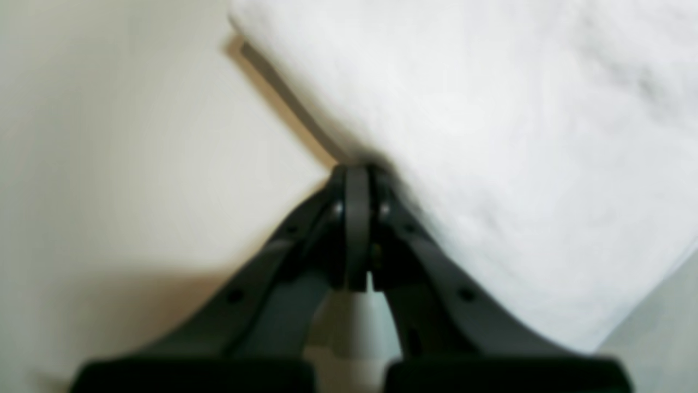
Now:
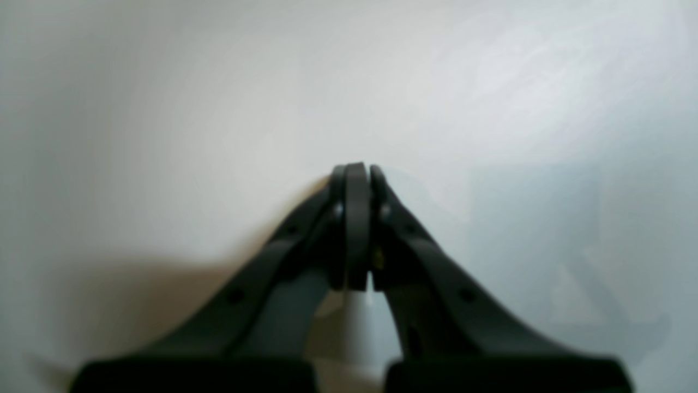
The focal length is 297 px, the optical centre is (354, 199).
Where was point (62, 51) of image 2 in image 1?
out of view
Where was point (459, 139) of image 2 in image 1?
hidden
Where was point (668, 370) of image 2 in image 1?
out of view
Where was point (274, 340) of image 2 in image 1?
on the gripper
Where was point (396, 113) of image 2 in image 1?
hidden
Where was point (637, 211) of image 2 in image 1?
hidden
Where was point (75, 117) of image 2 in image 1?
out of view
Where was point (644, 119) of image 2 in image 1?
hidden
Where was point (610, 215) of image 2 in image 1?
hidden
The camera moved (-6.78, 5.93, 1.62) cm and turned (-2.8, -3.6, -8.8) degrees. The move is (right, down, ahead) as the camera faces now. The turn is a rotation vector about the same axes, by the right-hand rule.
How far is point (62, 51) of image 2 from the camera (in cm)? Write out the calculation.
Match in image 1: out of view, so can't triangulate
Depth by eye ≈ 15.1 cm
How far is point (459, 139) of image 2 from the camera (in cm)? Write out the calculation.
Match in image 1: hidden, so can't triangulate
Depth by eye ≈ 12.5 cm
